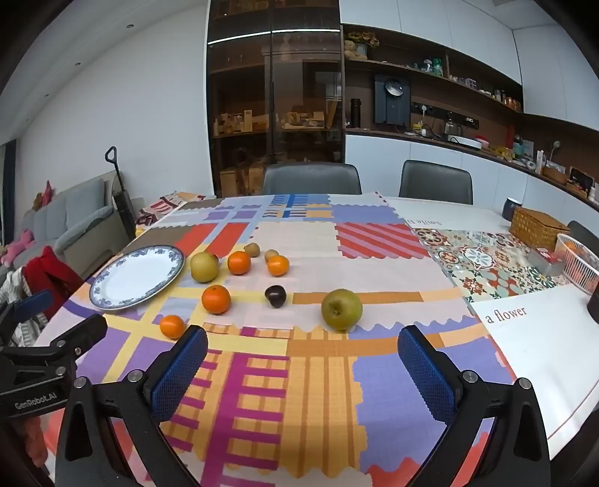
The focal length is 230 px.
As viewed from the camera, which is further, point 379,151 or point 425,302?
point 379,151

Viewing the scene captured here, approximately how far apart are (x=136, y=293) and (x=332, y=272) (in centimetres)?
33.6

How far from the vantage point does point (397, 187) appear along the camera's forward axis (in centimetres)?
123.5

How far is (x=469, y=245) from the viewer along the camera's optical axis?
0.455 metres

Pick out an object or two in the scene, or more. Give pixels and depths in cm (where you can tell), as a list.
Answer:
- dark plum [276,296]: 29.6 cm
- wicker basket [537,227]
- white mesh basket [577,267]
- green pear [341,309]: 25.0 cm
- plate [137,277]: 35.4 cm
- yellow pear [204,266]: 33.2 cm

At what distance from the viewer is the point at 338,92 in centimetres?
109.2

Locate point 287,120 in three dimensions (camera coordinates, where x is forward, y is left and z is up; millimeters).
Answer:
(1319, 102, 905)

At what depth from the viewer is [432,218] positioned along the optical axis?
1.990 ft

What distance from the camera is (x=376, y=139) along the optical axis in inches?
43.48

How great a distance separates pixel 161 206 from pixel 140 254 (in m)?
1.259

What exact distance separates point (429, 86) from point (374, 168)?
3.110ft

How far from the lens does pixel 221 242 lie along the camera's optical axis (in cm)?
47.6

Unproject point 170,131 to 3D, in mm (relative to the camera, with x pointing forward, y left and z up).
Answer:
(1410, 1052, 1009)

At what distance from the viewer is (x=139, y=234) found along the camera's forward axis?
3.894 feet

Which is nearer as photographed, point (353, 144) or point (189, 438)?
point (189, 438)

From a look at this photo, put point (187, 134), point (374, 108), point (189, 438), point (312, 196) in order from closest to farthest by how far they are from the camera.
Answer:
point (189, 438), point (312, 196), point (374, 108), point (187, 134)

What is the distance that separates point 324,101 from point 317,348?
1519 mm

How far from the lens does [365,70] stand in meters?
1.176
